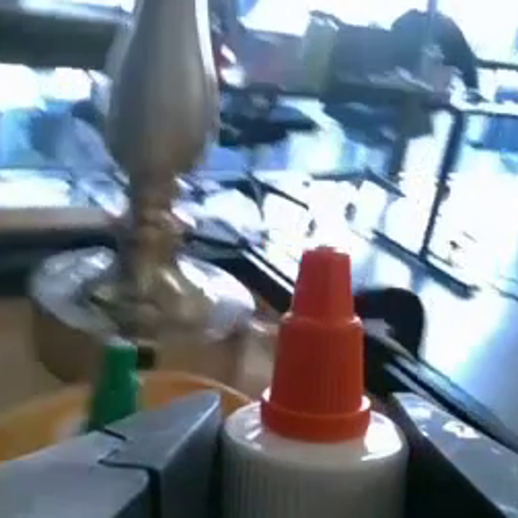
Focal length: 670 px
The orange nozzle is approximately 1.2 centimetres in width.
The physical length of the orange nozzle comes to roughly 2.7 centimetres.
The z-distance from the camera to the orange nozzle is 9.1 centimetres.
